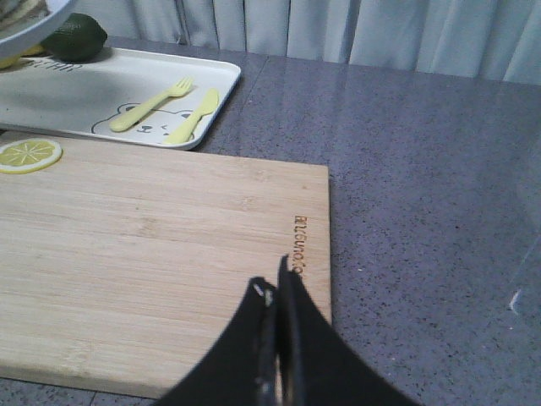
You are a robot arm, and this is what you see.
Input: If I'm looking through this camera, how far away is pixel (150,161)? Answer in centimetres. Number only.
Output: 39.5
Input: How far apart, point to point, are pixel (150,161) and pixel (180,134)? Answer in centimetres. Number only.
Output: 7.2
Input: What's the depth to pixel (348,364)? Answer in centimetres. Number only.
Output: 7.1
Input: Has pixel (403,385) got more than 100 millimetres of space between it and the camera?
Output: Yes
